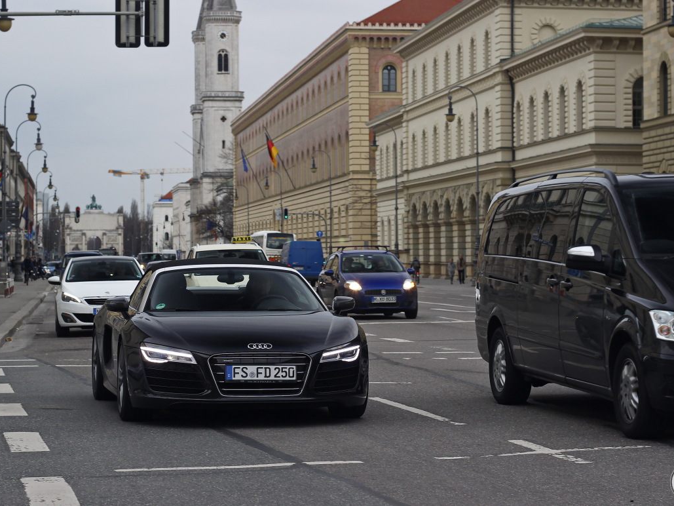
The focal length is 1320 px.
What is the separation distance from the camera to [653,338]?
29.6 ft

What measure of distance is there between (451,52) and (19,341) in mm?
56851

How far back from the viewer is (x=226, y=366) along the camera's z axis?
9921mm

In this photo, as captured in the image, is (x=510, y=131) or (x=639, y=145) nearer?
(x=639, y=145)

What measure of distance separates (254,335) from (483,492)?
320 cm

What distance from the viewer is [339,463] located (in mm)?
8414

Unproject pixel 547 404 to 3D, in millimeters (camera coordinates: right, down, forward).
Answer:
(1920, 1379, 12078)

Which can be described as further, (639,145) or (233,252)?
(639,145)

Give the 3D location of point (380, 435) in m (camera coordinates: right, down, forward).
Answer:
(0.33, 1.35, 9.83)

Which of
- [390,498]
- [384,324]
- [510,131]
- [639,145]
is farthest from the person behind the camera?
[510,131]

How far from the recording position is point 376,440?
9.54m

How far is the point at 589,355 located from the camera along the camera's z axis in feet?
33.2

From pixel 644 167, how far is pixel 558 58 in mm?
12645

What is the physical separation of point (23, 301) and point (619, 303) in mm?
34532

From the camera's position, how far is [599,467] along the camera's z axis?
26.8 ft

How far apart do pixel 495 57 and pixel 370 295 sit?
4233cm

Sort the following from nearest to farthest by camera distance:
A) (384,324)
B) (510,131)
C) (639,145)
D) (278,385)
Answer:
(278,385), (384,324), (639,145), (510,131)

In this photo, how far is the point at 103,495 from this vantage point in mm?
7233

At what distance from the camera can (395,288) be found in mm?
29631

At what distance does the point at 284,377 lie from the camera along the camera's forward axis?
10.0 meters

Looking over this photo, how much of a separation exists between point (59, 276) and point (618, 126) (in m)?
35.5

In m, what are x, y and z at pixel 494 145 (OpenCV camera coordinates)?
(8.23, -5.60, 69.25)

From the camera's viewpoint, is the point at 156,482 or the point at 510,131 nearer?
the point at 156,482
